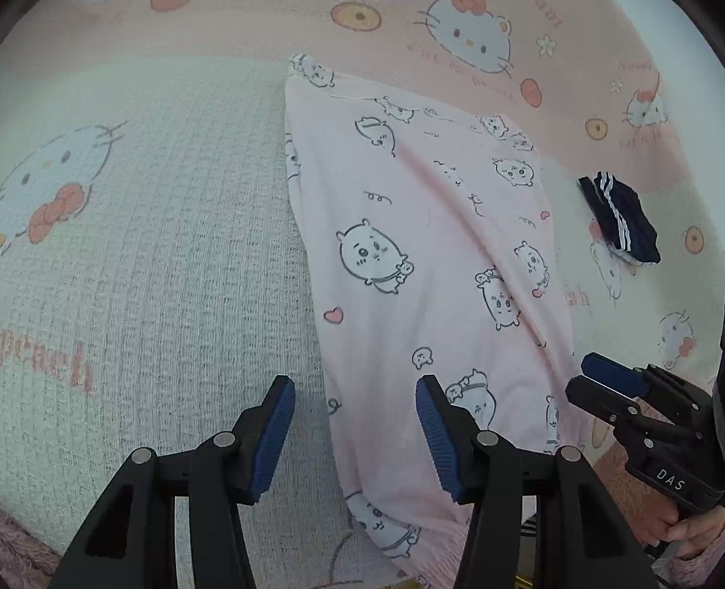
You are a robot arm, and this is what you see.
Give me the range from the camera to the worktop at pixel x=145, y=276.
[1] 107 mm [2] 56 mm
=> [1] 107 mm
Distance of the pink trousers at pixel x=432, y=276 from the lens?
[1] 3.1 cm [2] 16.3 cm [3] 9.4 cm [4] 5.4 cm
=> [2] 16.3 cm
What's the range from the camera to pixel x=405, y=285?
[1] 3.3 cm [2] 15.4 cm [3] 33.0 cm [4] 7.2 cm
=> [2] 15.4 cm
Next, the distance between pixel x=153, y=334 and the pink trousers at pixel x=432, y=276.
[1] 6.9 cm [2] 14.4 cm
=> [2] 14.4 cm
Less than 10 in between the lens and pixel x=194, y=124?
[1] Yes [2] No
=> [1] Yes
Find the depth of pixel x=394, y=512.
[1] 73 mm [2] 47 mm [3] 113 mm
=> [3] 113 mm
